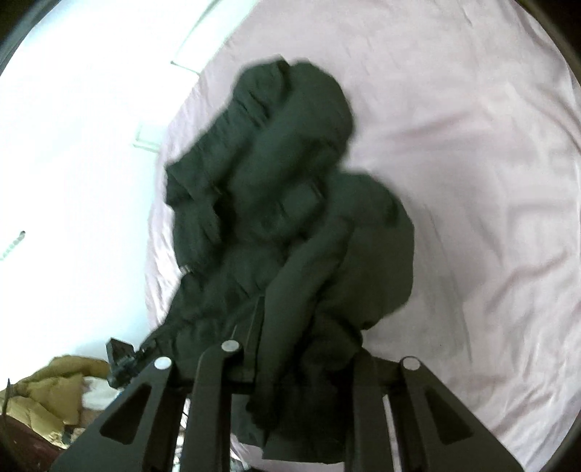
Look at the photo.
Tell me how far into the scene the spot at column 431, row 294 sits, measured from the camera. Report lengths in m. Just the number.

0.174

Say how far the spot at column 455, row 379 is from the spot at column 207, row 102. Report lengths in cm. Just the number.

96.3

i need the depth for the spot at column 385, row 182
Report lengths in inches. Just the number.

8.7

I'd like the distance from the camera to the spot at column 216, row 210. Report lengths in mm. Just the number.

322

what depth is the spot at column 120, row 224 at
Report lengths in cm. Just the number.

122.8

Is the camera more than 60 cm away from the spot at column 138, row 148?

Yep

